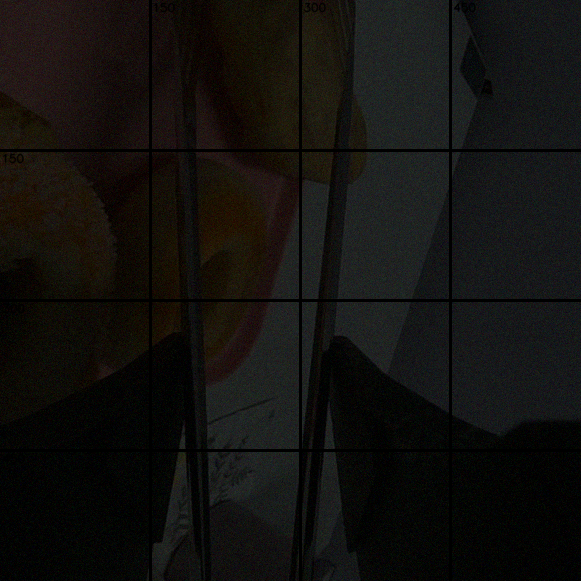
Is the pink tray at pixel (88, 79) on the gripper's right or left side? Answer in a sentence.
For the pink tray at pixel (88, 79), it's left.

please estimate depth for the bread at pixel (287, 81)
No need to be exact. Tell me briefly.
About 0.20 meters.

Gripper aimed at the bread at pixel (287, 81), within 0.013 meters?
no

